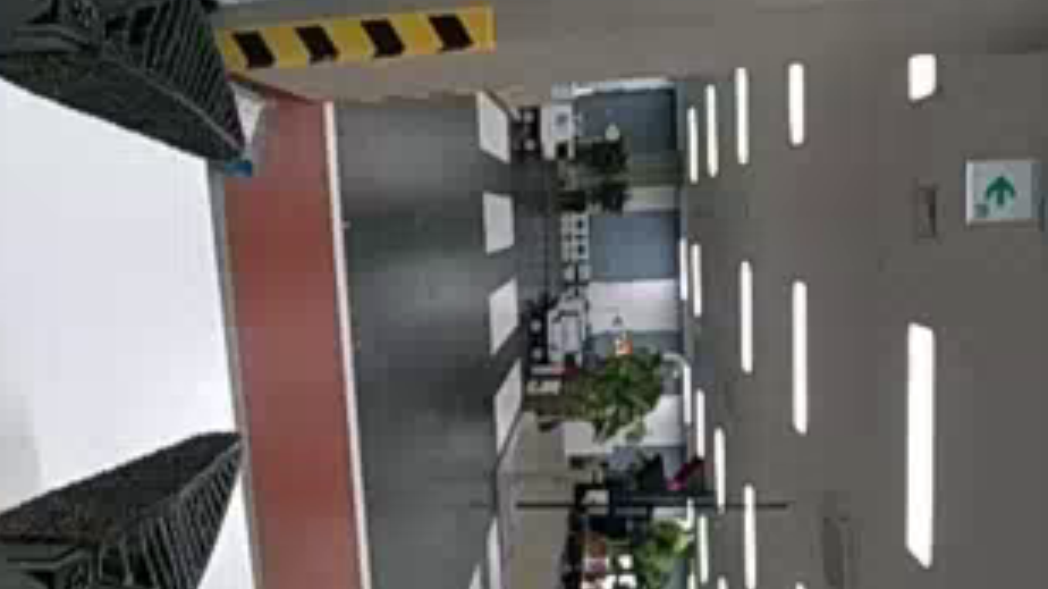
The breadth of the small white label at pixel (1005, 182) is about 24cm.
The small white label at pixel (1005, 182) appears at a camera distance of 269cm.
